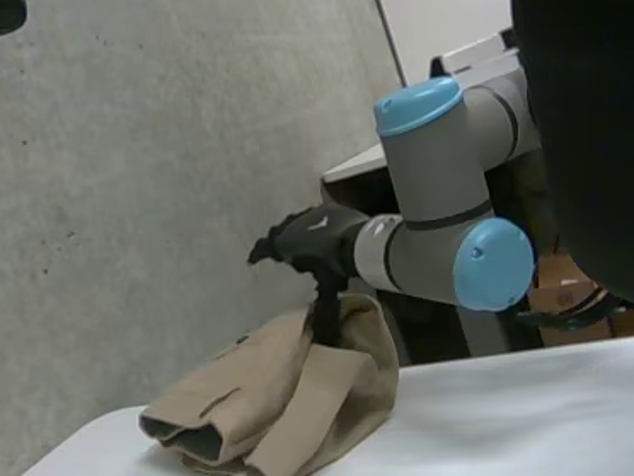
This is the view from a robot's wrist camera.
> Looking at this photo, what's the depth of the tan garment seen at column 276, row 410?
about 592 millimeters
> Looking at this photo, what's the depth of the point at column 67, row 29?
about 1009 millimeters
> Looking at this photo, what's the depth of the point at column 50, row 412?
about 843 millimeters
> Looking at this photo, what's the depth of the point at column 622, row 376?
about 583 millimeters
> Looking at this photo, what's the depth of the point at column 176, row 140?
about 1219 millimeters
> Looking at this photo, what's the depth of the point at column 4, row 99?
about 869 millimeters
